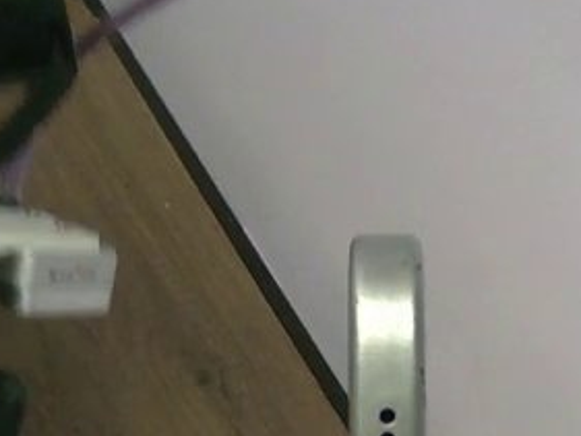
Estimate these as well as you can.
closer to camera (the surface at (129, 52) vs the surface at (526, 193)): surface at (526, 193)
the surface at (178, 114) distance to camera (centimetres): 74.1
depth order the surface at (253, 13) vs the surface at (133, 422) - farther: surface at (253, 13)
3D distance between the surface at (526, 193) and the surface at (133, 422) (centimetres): 28.3
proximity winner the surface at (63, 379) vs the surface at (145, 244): surface at (63, 379)
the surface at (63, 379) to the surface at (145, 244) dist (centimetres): 13.8
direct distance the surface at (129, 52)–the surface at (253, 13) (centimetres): 14.8
